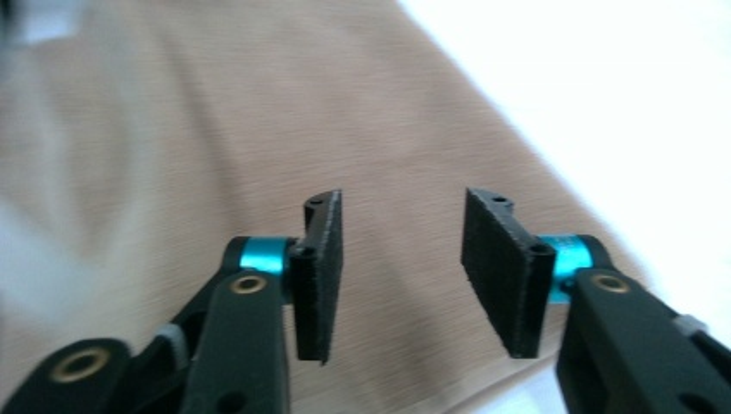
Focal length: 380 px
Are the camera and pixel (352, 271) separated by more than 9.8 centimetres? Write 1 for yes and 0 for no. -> 1
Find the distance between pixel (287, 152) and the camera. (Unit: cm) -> 21.4 centimetres
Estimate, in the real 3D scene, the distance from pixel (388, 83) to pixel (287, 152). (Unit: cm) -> 8.1 centimetres
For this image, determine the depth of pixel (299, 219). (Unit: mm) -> 190 millimetres
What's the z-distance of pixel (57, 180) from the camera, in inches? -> 8.5 inches
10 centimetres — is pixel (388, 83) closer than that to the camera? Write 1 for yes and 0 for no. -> 0
